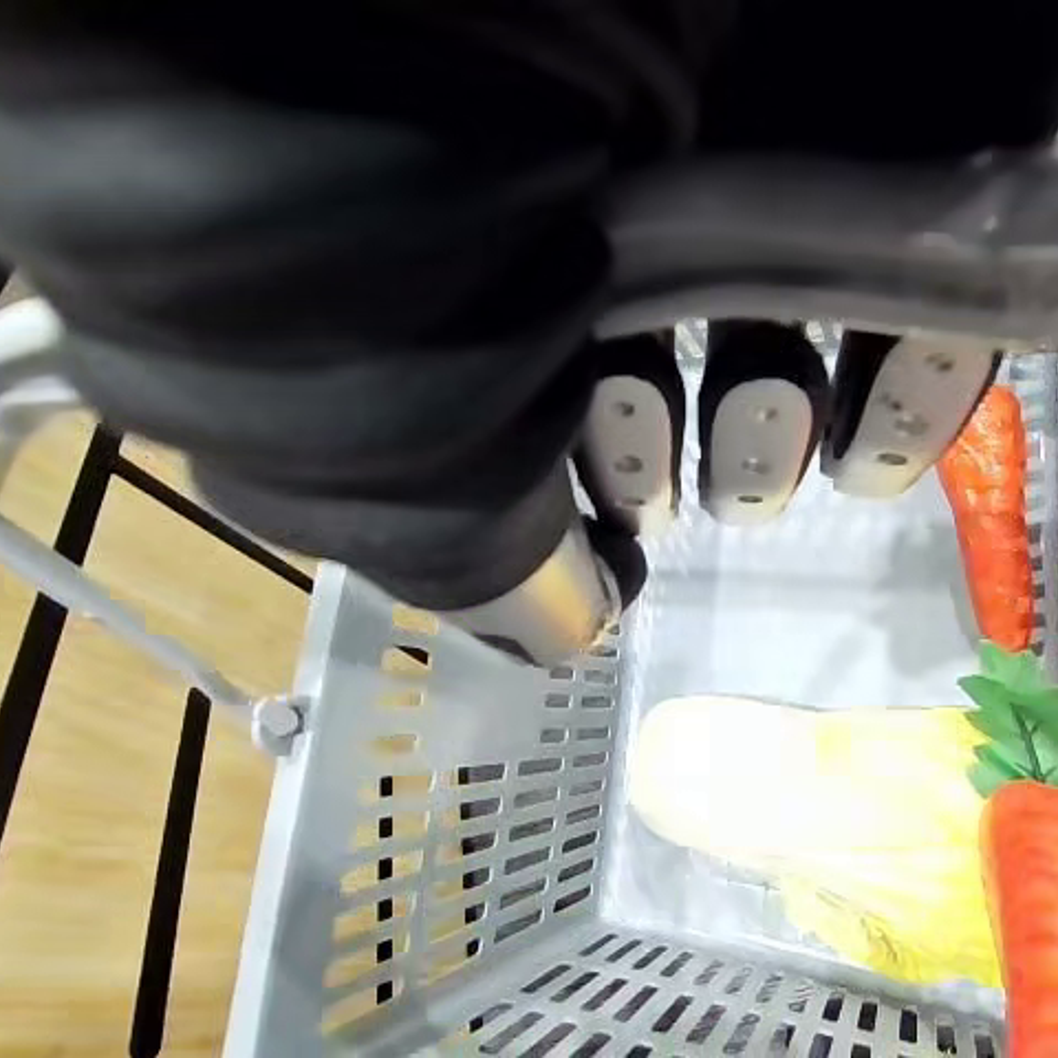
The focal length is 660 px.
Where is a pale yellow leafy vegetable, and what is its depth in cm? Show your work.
Position in the image: (774, 770)
Edge pixels: (811, 932), (822, 712)
Size in the image = √((822 - 811)² + (932 - 712)²) = 220 px
True size ≈ 8.6 cm
Depth = focal length · true size / size in the image = 660 · 8.6 / 220 = 25.8 cm
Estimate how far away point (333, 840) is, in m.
0.199
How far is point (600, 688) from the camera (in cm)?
32.0
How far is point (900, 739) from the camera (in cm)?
26.1
